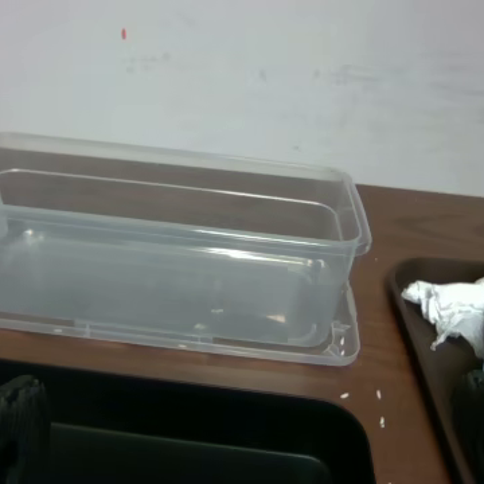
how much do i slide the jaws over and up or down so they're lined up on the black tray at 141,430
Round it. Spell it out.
six centimetres to the left; fourteen centimetres down

